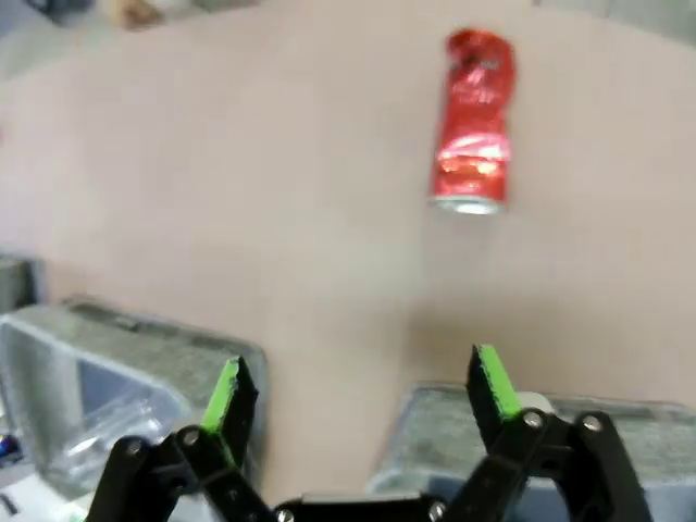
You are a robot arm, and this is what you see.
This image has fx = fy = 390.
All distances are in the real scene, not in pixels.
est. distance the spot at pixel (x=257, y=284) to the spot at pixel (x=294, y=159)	109 mm
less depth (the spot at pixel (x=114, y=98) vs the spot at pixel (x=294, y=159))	The spot at pixel (x=294, y=159)
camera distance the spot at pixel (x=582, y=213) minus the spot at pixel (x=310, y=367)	-65 mm
